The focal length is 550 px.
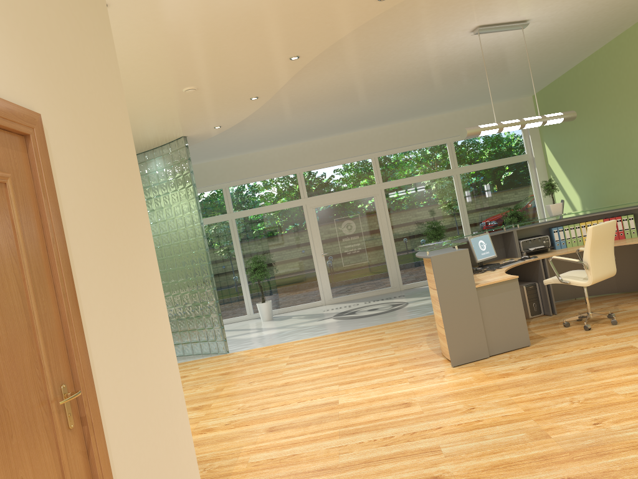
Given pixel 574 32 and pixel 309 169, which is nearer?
pixel 574 32

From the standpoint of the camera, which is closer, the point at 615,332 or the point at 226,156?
the point at 615,332

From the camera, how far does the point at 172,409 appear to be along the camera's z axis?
2892 mm

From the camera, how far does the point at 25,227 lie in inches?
73.8

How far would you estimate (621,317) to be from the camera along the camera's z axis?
588cm

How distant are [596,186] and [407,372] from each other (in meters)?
6.17

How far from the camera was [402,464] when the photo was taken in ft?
11.1

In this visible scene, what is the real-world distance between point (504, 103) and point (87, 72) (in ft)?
34.4

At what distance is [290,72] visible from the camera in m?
6.23

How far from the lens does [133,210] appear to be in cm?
290

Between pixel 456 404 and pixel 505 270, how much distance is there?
228cm

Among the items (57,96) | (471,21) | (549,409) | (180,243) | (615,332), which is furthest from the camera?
(180,243)

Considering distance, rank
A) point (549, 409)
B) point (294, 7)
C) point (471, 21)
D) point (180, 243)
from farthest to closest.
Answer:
point (180, 243) > point (471, 21) > point (294, 7) > point (549, 409)

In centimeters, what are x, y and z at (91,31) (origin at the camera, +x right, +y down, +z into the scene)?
(-115, -106, 281)

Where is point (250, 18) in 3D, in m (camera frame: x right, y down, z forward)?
(-0.57, -1.83, 4.58)

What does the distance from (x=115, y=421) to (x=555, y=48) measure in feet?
26.5

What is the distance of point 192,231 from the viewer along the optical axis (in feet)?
27.9

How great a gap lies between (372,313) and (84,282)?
25.0ft

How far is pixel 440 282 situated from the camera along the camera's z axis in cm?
525

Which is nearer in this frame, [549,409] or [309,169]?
[549,409]

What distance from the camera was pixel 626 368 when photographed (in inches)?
169

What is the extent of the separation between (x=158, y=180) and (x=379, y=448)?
251 inches

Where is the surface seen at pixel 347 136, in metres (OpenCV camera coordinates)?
(0.60, -2.18, 11.75)
